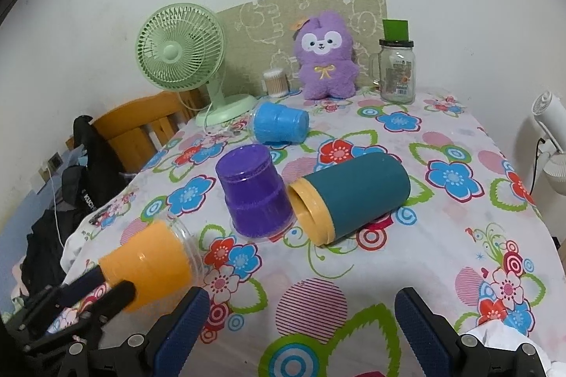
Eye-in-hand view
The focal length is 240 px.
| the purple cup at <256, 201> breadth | 2.3 inches |
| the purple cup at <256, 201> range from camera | 8.5 inches |
